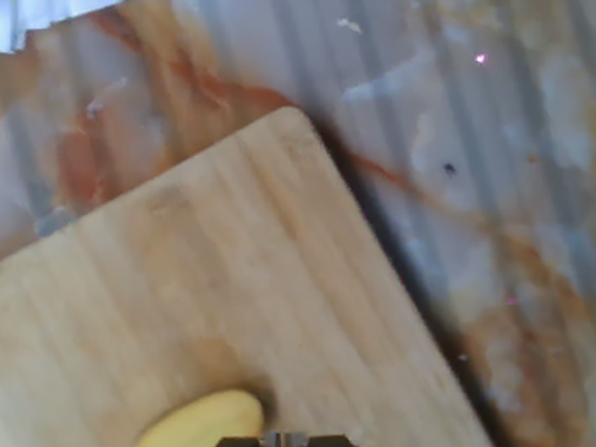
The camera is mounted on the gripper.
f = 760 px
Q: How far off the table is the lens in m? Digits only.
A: 0.424
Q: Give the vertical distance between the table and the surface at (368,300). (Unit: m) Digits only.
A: 0.018
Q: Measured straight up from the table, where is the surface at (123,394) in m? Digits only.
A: 0.018
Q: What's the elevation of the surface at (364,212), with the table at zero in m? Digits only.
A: 0.000
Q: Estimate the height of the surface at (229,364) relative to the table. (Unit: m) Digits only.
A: 0.017
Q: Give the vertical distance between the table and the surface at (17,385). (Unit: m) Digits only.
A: 0.019
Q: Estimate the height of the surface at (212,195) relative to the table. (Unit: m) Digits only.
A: 0.017
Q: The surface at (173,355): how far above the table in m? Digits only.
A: 0.017
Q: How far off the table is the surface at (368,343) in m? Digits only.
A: 0.018
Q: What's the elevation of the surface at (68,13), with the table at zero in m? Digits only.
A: 0.000
